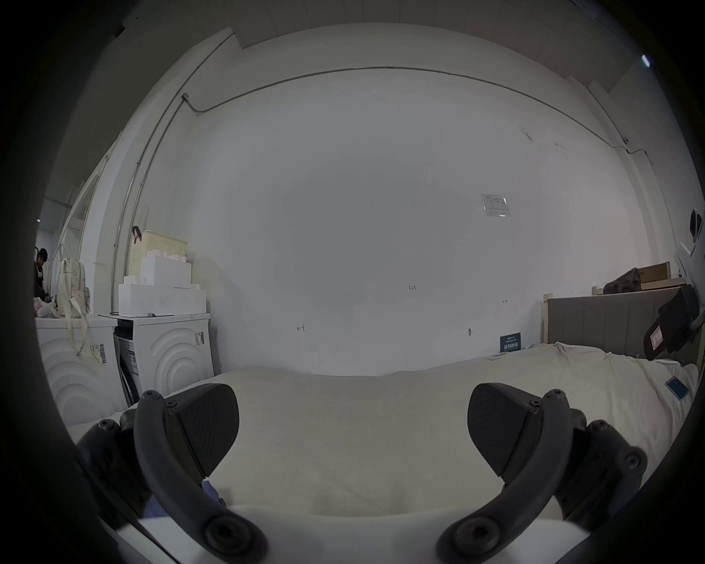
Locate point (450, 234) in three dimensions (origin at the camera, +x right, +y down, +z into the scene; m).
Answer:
(0.583, -0.291, 1.147)

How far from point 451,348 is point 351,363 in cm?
58.3

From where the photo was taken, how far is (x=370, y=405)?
686 mm

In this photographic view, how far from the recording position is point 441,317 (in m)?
1.11

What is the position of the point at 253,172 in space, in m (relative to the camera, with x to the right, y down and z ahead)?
(-0.742, -0.819, 1.299)

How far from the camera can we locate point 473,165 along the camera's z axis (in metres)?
1.17

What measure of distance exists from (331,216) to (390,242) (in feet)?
1.27

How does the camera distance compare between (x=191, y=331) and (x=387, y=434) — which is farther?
(x=191, y=331)

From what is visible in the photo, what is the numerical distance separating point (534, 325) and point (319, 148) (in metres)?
1.93

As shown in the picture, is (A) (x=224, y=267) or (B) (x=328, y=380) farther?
(A) (x=224, y=267)

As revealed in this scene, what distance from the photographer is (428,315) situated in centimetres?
111.3

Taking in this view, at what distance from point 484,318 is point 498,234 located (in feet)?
1.82

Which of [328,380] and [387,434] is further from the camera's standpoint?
[328,380]

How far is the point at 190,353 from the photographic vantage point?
0.88m

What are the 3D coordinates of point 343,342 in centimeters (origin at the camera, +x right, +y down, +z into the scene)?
(-5.3, 33.4, 113.5)

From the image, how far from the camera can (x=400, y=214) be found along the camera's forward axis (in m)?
1.18

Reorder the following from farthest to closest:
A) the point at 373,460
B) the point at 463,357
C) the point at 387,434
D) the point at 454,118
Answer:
the point at 454,118 → the point at 463,357 → the point at 387,434 → the point at 373,460

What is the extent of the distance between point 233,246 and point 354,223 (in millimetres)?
828

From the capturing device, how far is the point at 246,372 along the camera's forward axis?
1.02 metres

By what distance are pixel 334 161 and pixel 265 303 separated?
1.03 metres

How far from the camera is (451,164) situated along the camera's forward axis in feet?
3.89

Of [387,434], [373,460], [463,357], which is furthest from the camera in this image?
[463,357]

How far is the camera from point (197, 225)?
51.56 inches
